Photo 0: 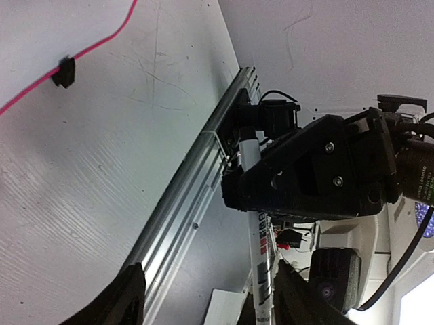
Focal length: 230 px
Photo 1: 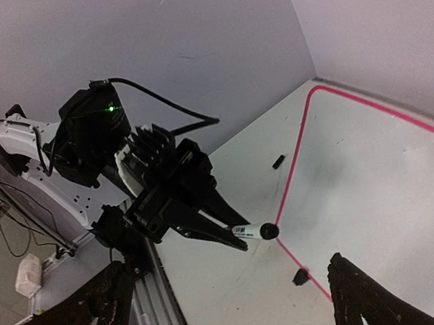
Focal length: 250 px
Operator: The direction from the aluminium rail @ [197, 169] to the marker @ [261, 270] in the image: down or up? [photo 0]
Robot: Down.
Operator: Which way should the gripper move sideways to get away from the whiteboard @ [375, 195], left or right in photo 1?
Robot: Left.
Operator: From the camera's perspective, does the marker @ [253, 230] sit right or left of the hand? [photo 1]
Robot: Right.
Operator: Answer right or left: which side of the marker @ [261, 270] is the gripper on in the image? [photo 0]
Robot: Left.
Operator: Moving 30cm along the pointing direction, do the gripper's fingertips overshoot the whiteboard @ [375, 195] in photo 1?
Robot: Yes.
